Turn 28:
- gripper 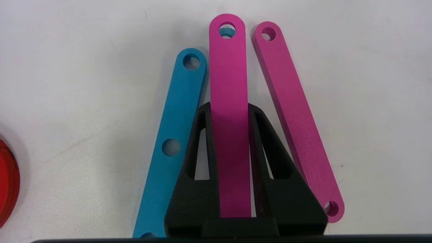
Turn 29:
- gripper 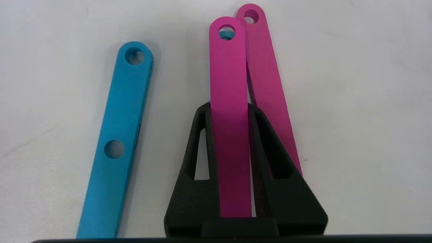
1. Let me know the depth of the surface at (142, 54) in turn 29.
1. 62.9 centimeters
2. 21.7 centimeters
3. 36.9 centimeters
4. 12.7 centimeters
4
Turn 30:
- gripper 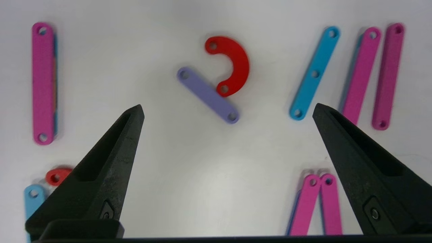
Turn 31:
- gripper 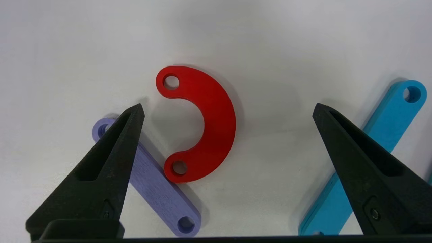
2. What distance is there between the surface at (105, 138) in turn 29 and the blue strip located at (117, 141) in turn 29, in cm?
0.6 centimeters
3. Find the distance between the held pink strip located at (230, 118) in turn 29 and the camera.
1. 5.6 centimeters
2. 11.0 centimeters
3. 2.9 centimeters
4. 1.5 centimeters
2
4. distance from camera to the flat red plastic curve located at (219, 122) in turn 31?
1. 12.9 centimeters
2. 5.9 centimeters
1
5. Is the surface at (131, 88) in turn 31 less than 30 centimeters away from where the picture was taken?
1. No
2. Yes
2
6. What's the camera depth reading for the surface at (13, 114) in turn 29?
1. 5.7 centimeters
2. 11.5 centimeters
2
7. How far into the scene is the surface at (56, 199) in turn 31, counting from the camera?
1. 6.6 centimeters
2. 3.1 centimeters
1
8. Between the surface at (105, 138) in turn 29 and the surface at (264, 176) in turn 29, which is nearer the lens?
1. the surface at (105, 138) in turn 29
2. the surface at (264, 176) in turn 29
2
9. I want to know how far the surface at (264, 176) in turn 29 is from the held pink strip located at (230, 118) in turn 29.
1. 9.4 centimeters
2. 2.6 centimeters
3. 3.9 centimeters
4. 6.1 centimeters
3
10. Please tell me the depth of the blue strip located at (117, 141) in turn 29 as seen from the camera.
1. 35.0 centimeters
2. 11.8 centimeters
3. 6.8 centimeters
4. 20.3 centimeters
2
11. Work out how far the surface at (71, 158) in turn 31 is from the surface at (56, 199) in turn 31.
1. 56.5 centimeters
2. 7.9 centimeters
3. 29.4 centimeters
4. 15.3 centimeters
2
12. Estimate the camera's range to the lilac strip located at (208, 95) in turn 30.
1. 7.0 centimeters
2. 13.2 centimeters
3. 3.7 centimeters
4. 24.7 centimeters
4
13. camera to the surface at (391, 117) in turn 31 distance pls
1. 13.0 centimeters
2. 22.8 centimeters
1
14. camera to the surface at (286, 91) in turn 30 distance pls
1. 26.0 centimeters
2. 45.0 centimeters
1
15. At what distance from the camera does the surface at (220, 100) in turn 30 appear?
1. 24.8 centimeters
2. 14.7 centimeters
1
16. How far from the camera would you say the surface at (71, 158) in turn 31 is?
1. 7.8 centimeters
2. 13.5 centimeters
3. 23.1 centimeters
2
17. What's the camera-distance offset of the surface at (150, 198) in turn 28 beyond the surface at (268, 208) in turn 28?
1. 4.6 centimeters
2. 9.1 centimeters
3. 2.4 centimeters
1
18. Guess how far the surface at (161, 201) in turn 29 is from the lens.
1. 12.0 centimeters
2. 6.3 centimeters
1
